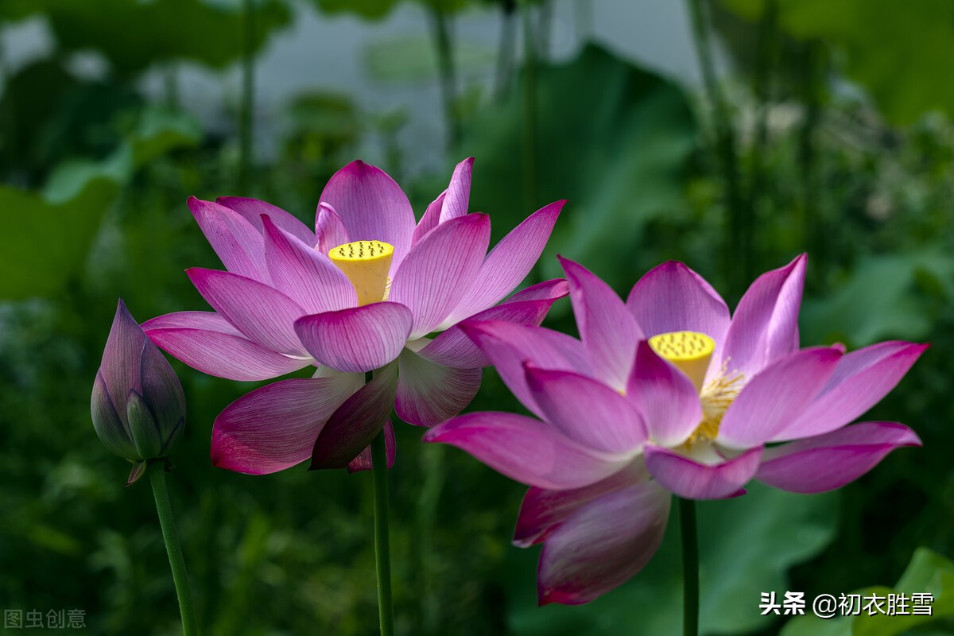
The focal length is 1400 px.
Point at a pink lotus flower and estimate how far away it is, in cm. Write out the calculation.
Position in the image: (668, 416)
Edge pixels: (428, 439), (924, 347)
Size in pixels = sqrt((924 - 428)^2 + (439 - 347)^2) = 504 px
Real size: about 19.8 cm
Depth = focal length * real size / size in pixels = 1400 * 19.8 / 504 = 55.0 cm
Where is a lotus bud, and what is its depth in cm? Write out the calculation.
Position in the image: (137, 397)
Edge pixels: (121, 300), (144, 471)
Size in pixels = sqrt((144 - 121)^2 + (471 - 300)^2) = 173 px
Real size: about 7.1 cm
Depth = focal length * real size / size in pixels = 1400 * 7.1 / 173 = 57.5 cm
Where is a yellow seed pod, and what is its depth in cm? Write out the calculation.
Position in the image: (686, 353)
Edge pixels: (653, 335), (707, 366)
Size in pixels = sqrt((707 - 653)^2 + (366 - 335)^2) = 62 px
Real size: about 2.7 cm
Depth = focal length * real size / size in pixels = 1400 * 2.7 / 62 = 61.0 cm
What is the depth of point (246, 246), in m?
0.639
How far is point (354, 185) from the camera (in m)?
0.709
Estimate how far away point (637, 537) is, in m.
0.547
